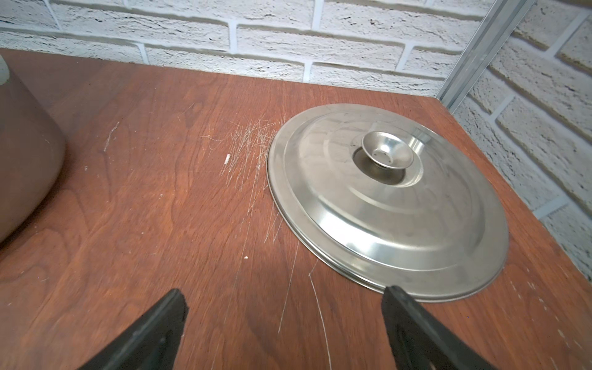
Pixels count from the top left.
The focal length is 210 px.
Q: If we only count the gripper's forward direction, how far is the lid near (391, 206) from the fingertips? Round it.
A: 10 centimeters
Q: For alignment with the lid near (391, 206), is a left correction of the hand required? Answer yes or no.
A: no
